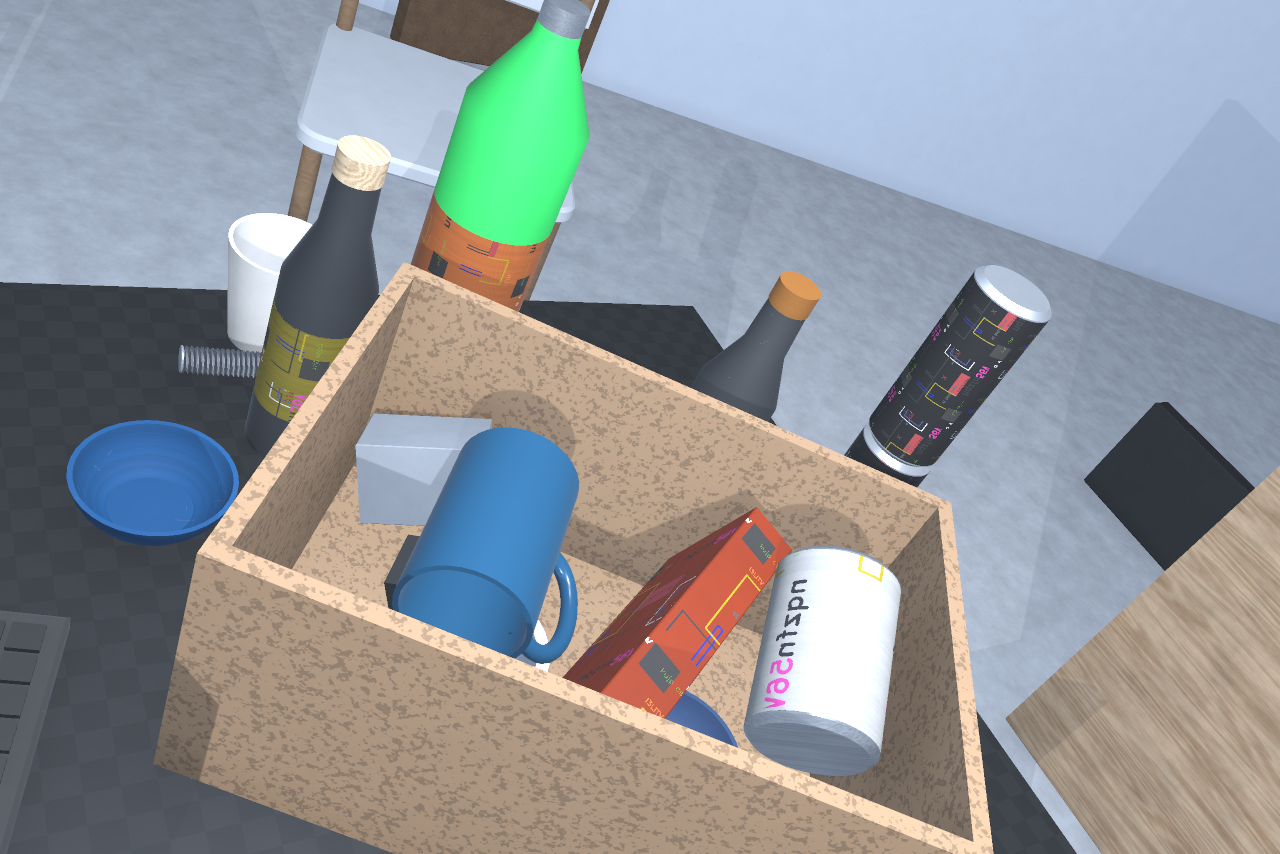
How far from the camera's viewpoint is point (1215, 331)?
3.88 m

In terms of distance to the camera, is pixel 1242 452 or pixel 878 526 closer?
pixel 878 526

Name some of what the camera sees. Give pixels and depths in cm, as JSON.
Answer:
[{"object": "bottle", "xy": [510, 162], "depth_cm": 69.3}, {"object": "mug", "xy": [498, 542], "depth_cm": 51.3}]

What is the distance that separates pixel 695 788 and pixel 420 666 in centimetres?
13.7

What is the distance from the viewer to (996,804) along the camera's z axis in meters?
0.75

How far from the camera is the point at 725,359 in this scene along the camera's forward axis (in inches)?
28.63

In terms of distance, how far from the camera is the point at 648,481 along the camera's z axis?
0.71 m

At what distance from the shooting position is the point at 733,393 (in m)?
0.72

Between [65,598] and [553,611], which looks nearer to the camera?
[65,598]

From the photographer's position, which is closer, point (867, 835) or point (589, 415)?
point (867, 835)

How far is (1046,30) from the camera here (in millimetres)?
3305

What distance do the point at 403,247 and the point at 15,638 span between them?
1787 millimetres

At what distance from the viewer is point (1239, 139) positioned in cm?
364.0

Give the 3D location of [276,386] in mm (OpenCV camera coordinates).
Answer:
(-233, -26, 680)

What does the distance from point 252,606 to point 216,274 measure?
166.2 centimetres

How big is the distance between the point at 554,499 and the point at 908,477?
0.27 meters

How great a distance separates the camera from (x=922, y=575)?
66.2 cm

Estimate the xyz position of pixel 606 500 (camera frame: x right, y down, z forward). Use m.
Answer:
(-0.023, 0.050, 0.722)
